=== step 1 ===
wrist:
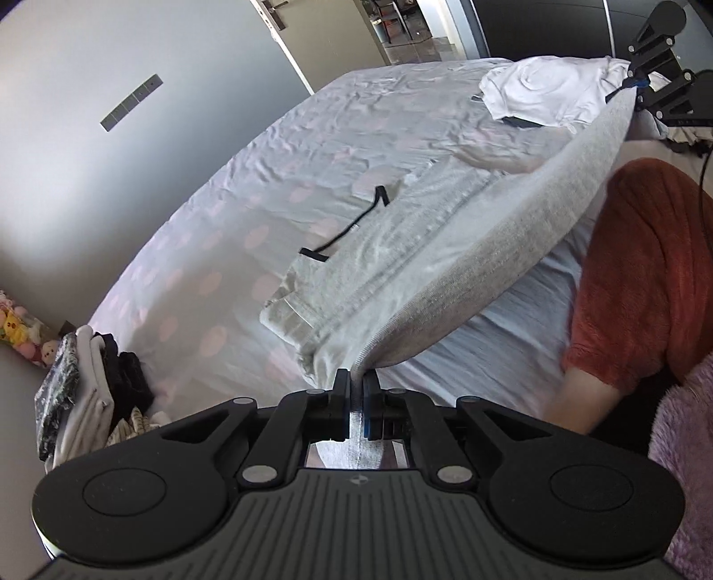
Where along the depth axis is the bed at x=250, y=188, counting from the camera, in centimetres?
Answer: It's about 94.2 cm away.
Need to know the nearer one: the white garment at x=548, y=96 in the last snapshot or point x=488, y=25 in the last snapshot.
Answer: The white garment at x=548, y=96 in the last snapshot, it seems.
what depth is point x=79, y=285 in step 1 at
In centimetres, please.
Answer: About 157.8 cm.
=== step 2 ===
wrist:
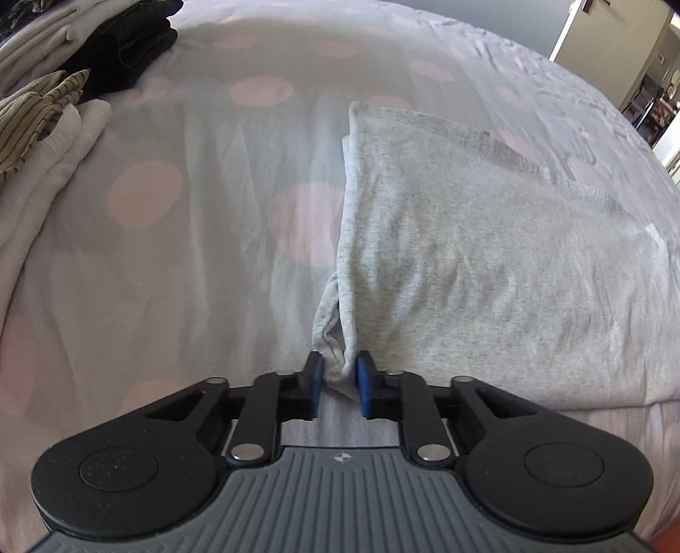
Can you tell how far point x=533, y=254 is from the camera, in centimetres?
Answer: Estimated at 22.5 cm.
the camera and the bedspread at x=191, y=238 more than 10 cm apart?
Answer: yes
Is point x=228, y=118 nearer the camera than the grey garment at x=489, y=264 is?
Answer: no
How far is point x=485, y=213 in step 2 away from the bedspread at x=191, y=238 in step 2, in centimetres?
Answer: My estimate is 22.2 cm.
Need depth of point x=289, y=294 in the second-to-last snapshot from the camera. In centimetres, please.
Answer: Close to 57.3 cm.
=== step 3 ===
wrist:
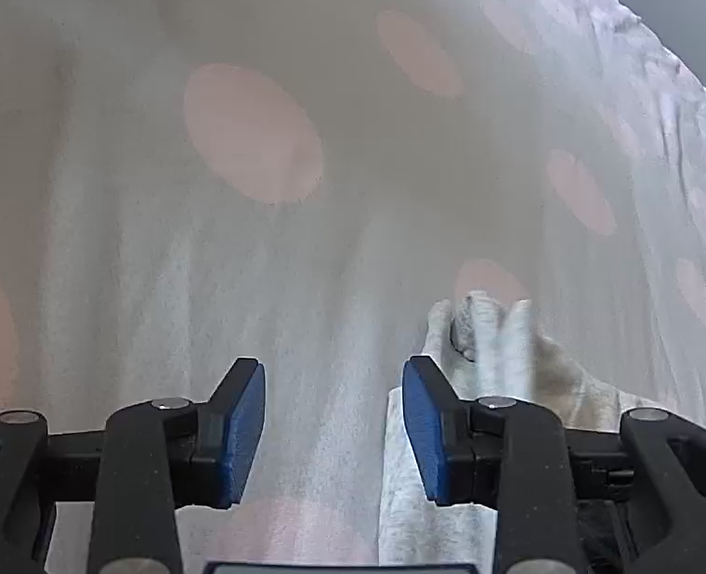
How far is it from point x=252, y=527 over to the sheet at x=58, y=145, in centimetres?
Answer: ~14.5 cm
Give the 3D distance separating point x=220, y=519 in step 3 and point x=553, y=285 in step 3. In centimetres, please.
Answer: roughly 24.8 cm
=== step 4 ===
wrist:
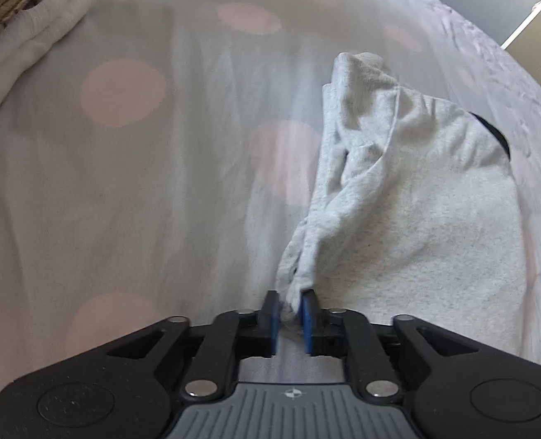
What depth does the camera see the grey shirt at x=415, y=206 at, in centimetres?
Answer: I'd say 19.3 cm.
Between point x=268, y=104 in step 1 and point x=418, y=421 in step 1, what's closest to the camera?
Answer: Closer: point x=418, y=421 in step 1
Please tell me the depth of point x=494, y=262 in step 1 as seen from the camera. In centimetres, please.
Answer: Roughly 14.9 cm from the viewpoint.
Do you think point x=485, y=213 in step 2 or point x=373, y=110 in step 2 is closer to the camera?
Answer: Point x=485, y=213 in step 2 is nearer.
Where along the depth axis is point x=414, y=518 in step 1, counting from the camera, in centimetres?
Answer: It's roughly 4.9 cm from the lens.
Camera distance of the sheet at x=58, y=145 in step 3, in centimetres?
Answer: Approximately 22.6 cm.
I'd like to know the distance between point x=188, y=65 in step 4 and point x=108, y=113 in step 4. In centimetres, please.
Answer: approx 8.1 cm
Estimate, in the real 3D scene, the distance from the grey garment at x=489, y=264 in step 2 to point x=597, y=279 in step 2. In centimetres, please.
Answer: Roughly 13.8 cm.
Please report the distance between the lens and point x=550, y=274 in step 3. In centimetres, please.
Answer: 38.6 cm, roughly.
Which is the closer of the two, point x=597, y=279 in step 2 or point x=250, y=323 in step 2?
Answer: I'd say point x=250, y=323 in step 2.
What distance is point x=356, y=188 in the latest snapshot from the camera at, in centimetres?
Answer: About 17.5 cm from the camera.
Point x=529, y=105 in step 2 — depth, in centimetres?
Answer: Its depth is about 41.5 cm.
